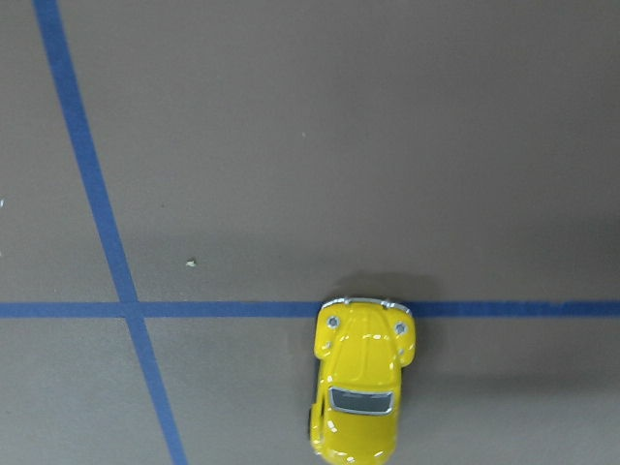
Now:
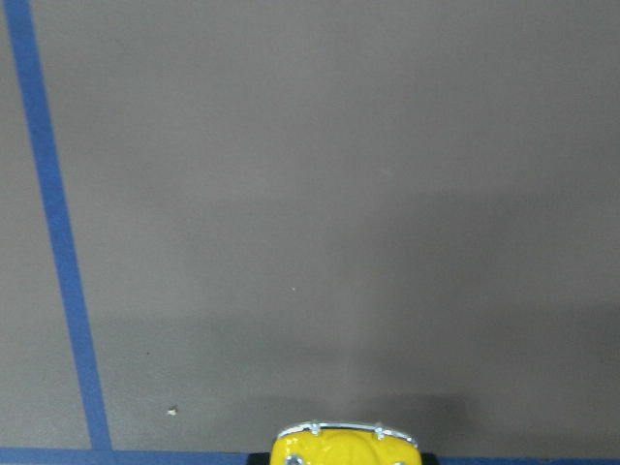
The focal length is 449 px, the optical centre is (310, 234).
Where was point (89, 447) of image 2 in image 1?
[117, 300]
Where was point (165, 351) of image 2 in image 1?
[179, 204]
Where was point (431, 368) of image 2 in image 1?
[442, 215]
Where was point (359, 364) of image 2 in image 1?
[370, 213]
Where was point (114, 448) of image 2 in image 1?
[140, 299]
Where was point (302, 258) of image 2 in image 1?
[311, 100]
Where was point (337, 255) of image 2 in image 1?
[347, 96]
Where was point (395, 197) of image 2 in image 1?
[408, 26]
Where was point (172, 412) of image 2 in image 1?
[191, 263]
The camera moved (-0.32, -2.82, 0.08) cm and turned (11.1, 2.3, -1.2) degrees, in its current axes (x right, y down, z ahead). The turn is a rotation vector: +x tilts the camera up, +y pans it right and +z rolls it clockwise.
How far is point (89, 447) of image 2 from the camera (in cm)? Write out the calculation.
Same point in image 1: (117, 300)
Lens distortion: small
Corrected for the turn = (117, 300) rotated by (-11.1, -2.3, 1.2) degrees = (83, 390)
Disparity in y = 390 - 447 = -57 px
Pixels from centre = 390 - 234 = 156 px
Depth = (focal length * move down - pixels from centre * move ahead) / disparity = (449 * (-2.82) - 156 * 0.08) / (-57) = (-1266.18 - 12.48) / (-57) = -1278.66 / (-57) = 22.4 cm
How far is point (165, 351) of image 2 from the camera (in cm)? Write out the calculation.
Same point in image 1: (179, 204)
Lens distortion: small
Corrected for the turn = (179, 204) rotated by (-11.1, -2.3, 1.2) degrees = (158, 289)
Disparity in y = 289 - 351 = -62 px
Pixels from centre = 289 - 234 = 55 px
Depth = (focal length * move down - pixels from centre * move ahead) / disparity = (449 * (-2.82) - 55 * 0.08) / (-62) = (-1266.18 - 4.4) / (-62) = -1270.58 / (-62) = 20.5 cm
